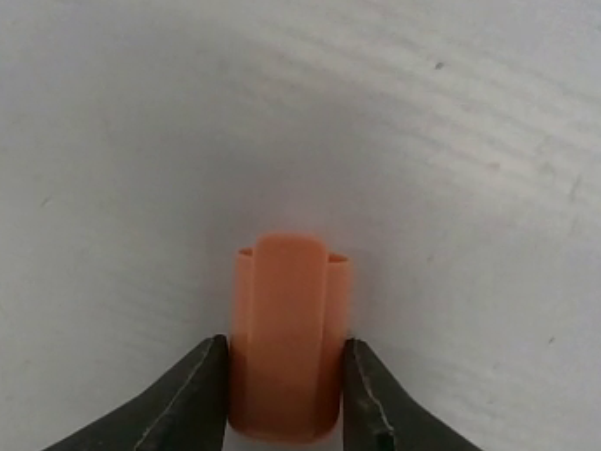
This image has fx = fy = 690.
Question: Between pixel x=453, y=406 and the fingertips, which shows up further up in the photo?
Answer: the fingertips

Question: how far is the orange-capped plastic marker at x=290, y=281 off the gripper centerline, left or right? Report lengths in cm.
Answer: right by 0.2 centimetres

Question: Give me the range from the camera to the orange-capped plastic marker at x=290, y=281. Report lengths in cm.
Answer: approx. 13.4 centimetres

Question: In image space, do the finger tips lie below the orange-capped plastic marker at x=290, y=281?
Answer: yes

